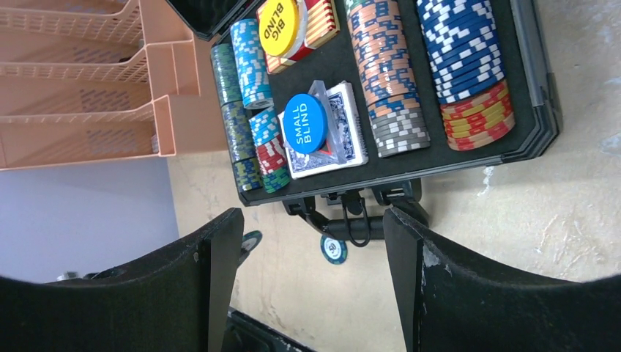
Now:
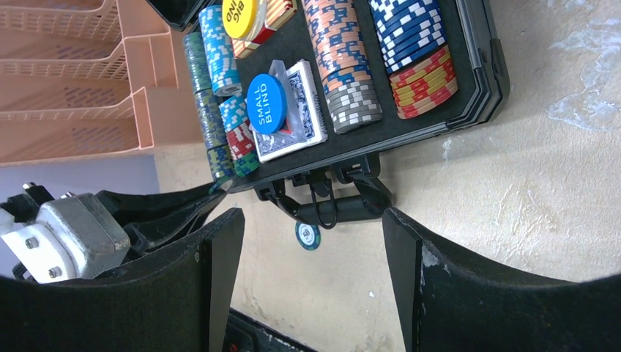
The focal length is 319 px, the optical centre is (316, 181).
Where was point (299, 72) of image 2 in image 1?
[340, 93]
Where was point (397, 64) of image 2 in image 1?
[453, 96]
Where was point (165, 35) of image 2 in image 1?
[188, 42]
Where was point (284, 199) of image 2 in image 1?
[314, 214]
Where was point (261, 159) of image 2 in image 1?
[294, 175]
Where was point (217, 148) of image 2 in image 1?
[245, 161]
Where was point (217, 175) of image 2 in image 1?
[244, 188]
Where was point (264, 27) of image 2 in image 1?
[303, 45]
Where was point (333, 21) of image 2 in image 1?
[384, 48]
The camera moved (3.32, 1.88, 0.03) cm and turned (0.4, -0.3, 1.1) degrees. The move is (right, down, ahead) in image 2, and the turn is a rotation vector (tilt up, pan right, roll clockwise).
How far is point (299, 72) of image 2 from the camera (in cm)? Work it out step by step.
Same point in image 1: (340, 93)
Lens distortion: small
Without the rotation = (340, 93) rotated by (-0.4, 0.3, -1.1) degrees = (340, 95)
Disparity in x = 340 - 299 = 41 px
Pixels from centre = 340 - 316 = 24 px
Depth = (focal length × move right - pixels from centre × move ahead) / disparity = (319 × 3.32 - 24 × 0.03) / 41 = (1059.08 - 0.72) / 41 = 1058.36 / 41 = 25.8 cm
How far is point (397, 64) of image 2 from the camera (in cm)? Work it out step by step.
Same point in image 1: (453, 96)
Lens distortion: small
Without the rotation = (453, 96) rotated by (-0.4, 0.3, -1.1) degrees = (453, 96)
Disparity in x = 453 - 397 = 56 px
Pixels from centre = 453 - 316 = 137 px
Depth = (focal length × move right - pixels from centre × move ahead) / disparity = (319 × 3.32 - 137 × 0.03) / 56 = (1059.08 - 4.11) / 56 = 1054.97 / 56 = 18.8 cm
